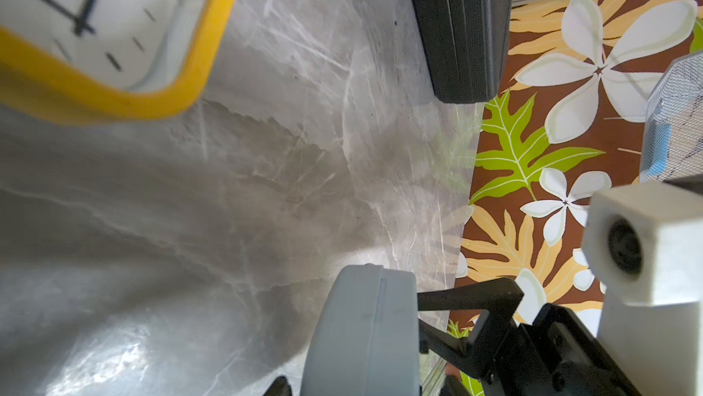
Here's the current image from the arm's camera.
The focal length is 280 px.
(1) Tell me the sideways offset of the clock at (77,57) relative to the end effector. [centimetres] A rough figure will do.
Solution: Left 6cm.
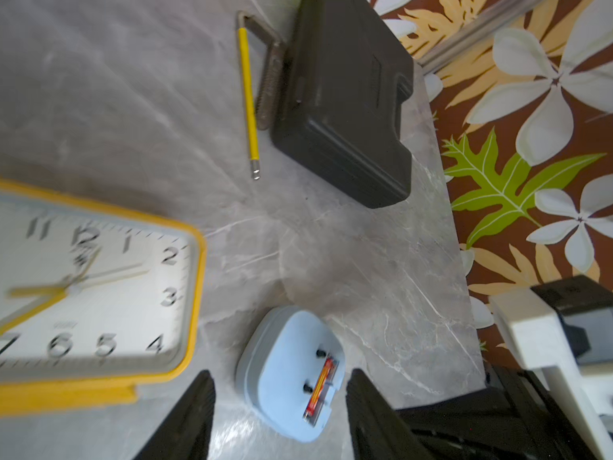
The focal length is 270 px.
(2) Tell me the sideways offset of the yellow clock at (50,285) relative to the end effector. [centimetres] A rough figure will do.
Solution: Left 13cm.
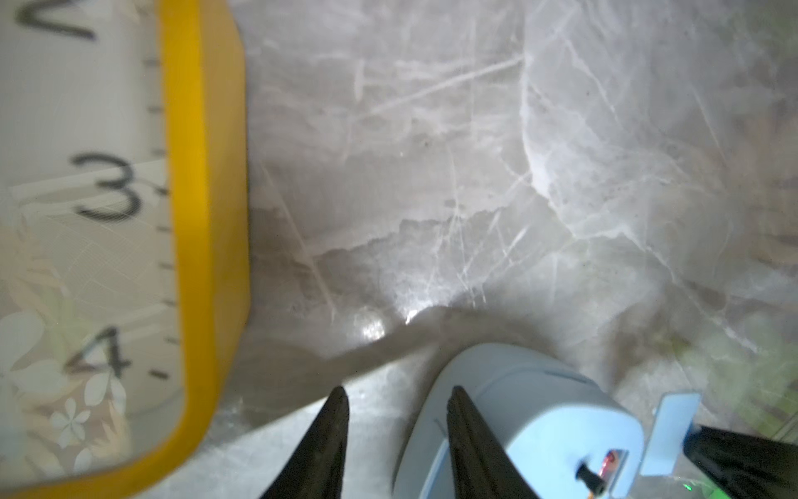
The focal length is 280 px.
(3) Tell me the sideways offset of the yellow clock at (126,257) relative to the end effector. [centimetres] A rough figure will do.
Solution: Left 5cm.
